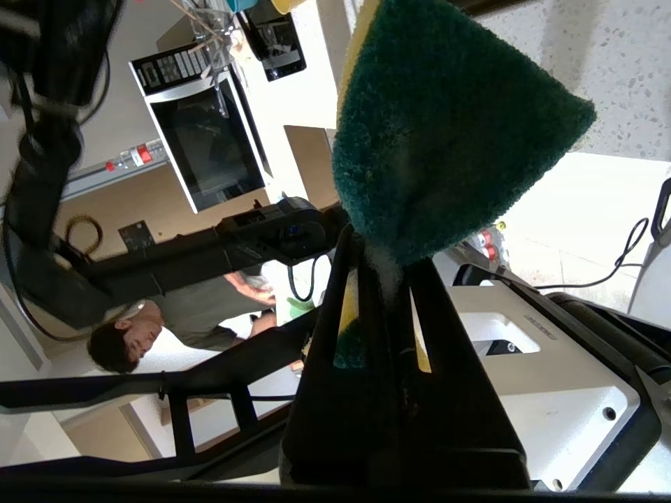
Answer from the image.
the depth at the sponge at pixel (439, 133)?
around 92 millimeters

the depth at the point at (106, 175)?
around 1651 millimeters

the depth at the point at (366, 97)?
around 93 millimeters

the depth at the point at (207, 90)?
around 1386 millimeters

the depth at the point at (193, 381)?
around 356 millimeters

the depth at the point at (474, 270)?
around 545 millimeters

